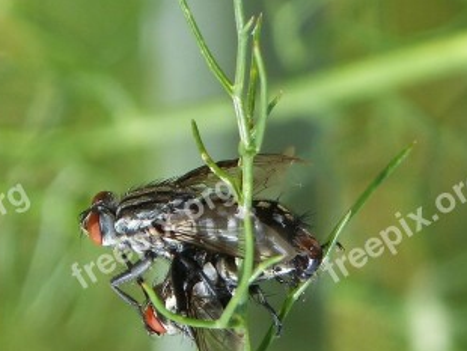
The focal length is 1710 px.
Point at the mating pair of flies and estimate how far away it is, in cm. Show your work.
Pixel: (204, 247)
Edge pixels: (80, 226), (321, 253)
Apparent span = √((321 − 80)² + (253 − 226)²) = 243 px
Real span ≈ 1.1 cm
Distance from the camera = focal length × real span ÷ apparent span = 1710 × 1.1 ÷ 243 = 7.7 cm
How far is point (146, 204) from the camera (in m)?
0.085
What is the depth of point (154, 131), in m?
0.101
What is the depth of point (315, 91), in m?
0.098
